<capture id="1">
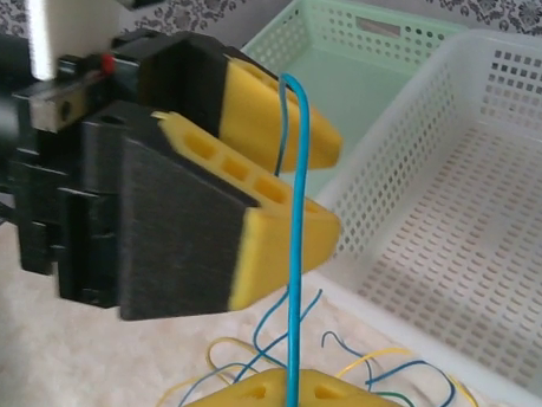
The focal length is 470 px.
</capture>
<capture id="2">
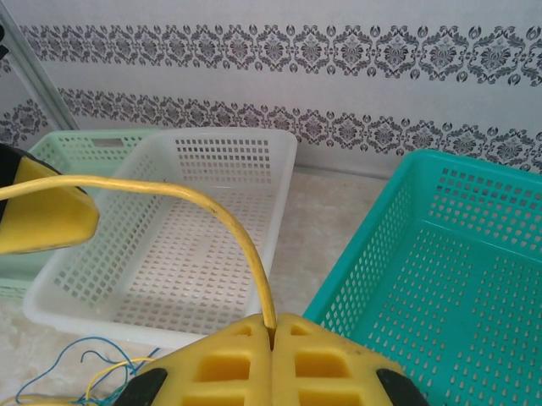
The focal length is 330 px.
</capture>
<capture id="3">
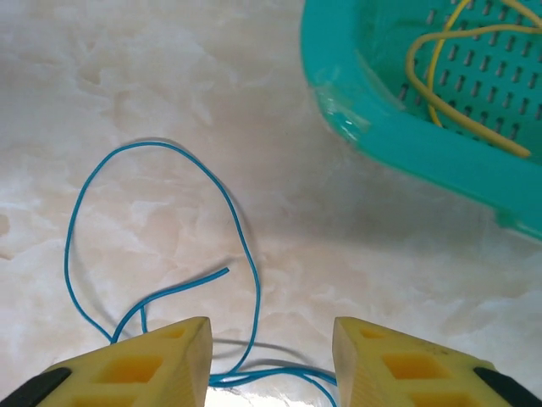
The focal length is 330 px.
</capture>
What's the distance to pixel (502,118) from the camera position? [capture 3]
about 17.6 centimetres
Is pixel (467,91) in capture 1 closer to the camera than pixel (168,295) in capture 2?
no
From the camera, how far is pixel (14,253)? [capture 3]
about 18.4 centimetres
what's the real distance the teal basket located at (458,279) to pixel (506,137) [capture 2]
about 22.2 centimetres
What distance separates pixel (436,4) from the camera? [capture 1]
about 65.3 centimetres
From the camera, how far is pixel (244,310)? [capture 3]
about 17.9 centimetres
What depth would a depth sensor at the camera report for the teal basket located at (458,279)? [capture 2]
about 42.2 centimetres
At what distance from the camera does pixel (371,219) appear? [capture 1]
about 47.0 centimetres
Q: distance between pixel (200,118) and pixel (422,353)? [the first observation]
about 22.5 centimetres
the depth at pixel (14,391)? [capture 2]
about 39.3 centimetres
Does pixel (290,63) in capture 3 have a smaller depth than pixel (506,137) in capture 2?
yes
